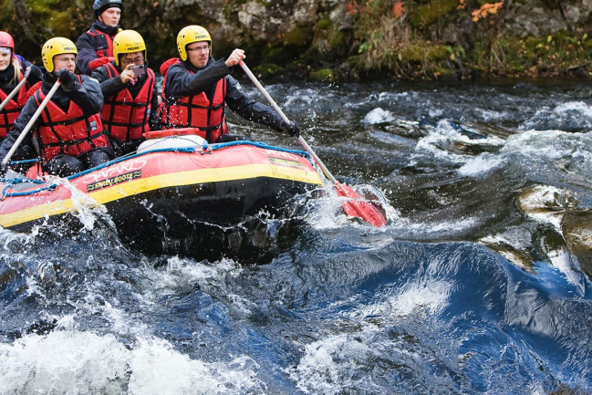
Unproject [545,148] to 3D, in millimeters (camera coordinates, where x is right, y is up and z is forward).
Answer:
(2890, 572, 9470)

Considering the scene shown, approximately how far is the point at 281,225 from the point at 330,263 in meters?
0.63

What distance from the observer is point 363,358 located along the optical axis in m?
4.74

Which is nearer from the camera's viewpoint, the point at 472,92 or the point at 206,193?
the point at 206,193

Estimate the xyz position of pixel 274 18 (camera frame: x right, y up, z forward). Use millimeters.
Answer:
(-424, 3464, 15618)

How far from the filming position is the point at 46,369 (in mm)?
4541

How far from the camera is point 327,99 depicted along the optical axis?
43.1ft

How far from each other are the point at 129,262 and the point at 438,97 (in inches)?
316

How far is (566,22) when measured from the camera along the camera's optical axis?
608 inches

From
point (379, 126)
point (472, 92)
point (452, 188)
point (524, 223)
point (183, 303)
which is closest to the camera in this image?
point (183, 303)

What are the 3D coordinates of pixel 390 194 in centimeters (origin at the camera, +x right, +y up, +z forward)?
(92, 3, 797)

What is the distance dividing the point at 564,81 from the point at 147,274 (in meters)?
10.4

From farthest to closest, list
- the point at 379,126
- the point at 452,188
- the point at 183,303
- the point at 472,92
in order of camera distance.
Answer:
the point at 472,92
the point at 379,126
the point at 452,188
the point at 183,303

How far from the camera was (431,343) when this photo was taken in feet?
16.1

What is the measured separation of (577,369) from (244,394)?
1834mm

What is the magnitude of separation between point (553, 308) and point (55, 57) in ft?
13.9

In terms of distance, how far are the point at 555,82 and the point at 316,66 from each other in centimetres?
432

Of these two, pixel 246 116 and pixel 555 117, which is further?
pixel 555 117

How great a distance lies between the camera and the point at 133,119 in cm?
729

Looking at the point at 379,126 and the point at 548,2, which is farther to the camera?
the point at 548,2

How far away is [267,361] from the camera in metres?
4.80

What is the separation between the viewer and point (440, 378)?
180 inches

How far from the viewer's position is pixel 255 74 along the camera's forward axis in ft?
51.3
